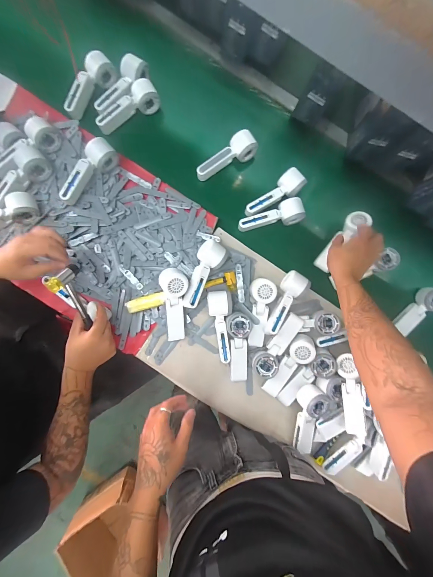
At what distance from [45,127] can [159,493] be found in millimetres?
762

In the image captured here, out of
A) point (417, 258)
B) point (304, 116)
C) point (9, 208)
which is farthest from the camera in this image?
point (417, 258)

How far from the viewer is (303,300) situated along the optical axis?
0.680 meters

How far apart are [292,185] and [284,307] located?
30.9 centimetres

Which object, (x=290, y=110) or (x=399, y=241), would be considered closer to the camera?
(x=290, y=110)

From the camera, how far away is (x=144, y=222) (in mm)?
633

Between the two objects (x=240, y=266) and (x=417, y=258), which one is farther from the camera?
(x=417, y=258)

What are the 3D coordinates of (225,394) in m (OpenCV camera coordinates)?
(0.024, 0.273, 0.665)

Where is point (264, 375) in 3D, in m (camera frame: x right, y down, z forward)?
(0.112, 0.202, 0.602)

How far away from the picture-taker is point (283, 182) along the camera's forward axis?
2.135 feet

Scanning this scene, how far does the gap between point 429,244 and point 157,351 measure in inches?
33.27

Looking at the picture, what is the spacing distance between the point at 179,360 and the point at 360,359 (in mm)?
402

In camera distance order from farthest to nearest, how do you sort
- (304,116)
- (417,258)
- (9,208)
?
(417,258)
(304,116)
(9,208)

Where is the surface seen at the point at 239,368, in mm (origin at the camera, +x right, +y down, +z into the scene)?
(55, 189, 618)

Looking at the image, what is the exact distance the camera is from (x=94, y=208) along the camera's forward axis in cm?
61.3

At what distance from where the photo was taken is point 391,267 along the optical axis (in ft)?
2.130

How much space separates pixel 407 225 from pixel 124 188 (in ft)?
2.734

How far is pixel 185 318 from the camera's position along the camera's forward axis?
62.6 centimetres

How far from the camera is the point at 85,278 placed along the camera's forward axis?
622 millimetres

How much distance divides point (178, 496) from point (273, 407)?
281mm

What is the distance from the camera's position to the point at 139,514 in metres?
0.375

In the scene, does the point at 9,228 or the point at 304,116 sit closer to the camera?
the point at 9,228

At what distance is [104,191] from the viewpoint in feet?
2.051
